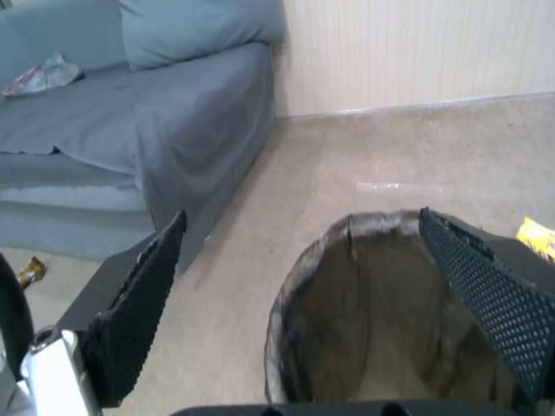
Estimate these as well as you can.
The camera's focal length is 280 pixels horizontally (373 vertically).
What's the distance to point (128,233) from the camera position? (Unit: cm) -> 74.3
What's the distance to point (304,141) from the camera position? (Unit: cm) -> 116.3
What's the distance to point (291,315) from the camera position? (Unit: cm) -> 30.2
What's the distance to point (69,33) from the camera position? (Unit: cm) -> 134.1
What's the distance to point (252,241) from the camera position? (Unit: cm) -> 81.0
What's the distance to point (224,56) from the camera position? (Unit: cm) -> 103.1
